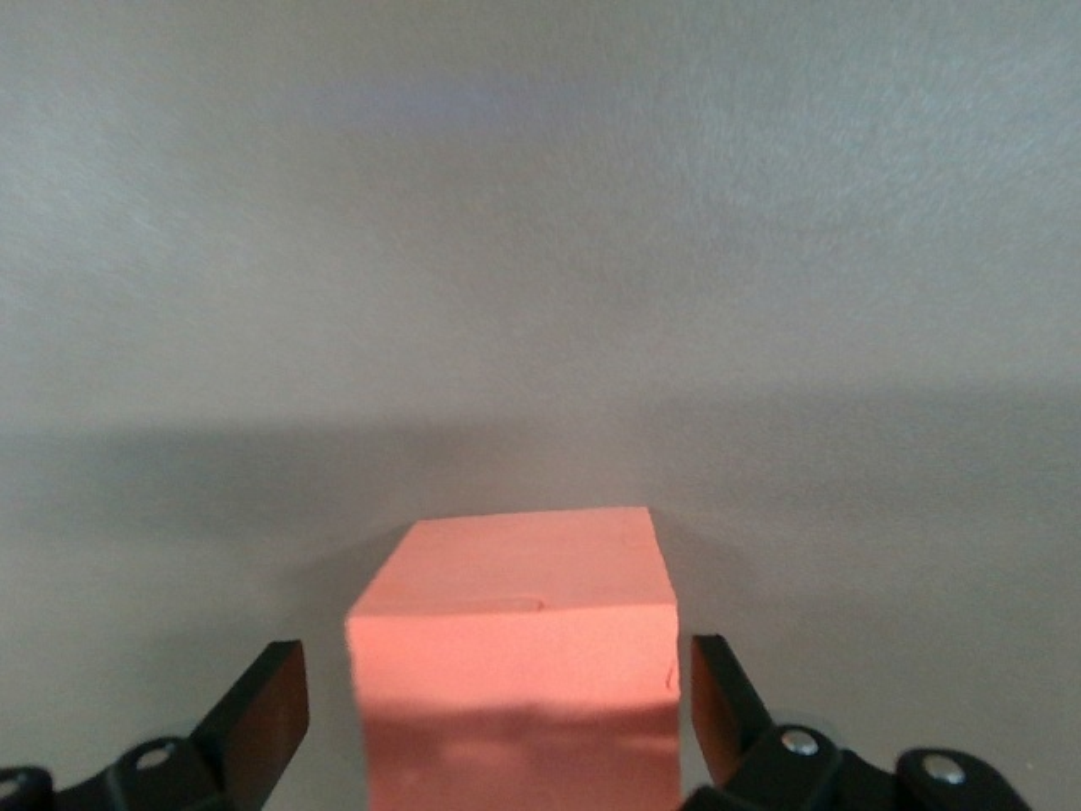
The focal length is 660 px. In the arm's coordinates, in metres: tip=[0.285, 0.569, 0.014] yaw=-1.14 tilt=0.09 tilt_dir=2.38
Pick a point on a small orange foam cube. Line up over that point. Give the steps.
Small orange foam cube: pixel (516, 653)
Going straight down, the gripper lands at: (501, 646)
Offset right in the picture ≈ 0.009 m
Offset up in the picture ≈ 0.021 m
Picture right, in the arm's axes = (cos(yaw), sin(yaw)) = (cos(-1.14), sin(-1.14)) = (0.418, -0.909)
Picture up, in the arm's axes = (-sin(yaw), cos(yaw)) = (0.909, 0.418)
Move = offset right × picture right + offset up × picture up = 0.009 × (0.418, -0.909) + 0.021 × (0.909, 0.418) = (0.023, 0.001) m
Target = tip + move = (0.285, 0.569) + (0.023, 0.001) = (0.308, 0.570) m
Distance to move = √(0.023² + 0.001²) = 0.023 m
Lined up to begin with (within 0.02 m)? 0.023 ≥ 0.02, so no
